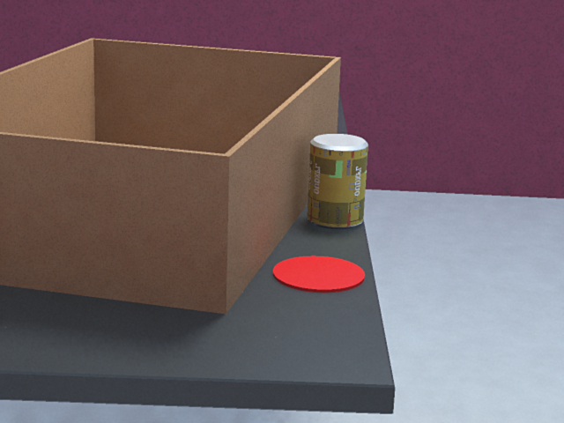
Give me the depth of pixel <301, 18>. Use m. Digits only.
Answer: 4.06
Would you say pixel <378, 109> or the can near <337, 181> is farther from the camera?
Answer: pixel <378, 109>
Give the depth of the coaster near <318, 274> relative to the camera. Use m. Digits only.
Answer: 1.25
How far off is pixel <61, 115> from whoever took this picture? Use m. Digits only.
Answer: 1.64
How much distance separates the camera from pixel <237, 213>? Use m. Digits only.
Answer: 1.15
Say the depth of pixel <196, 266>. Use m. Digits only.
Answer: 1.14
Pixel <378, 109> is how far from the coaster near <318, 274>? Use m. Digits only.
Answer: 2.95
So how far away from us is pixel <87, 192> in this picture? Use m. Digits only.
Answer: 1.14
